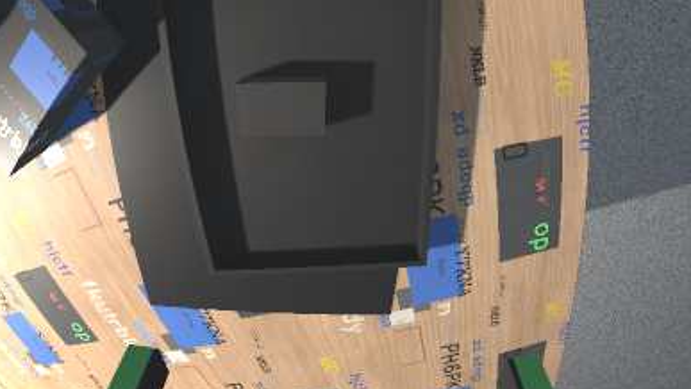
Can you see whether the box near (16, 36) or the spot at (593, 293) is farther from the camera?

spot at (593, 293)

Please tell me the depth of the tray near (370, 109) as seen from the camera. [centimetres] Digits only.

28.7

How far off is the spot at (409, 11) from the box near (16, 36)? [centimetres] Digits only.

27.0

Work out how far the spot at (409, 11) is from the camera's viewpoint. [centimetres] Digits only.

25.5

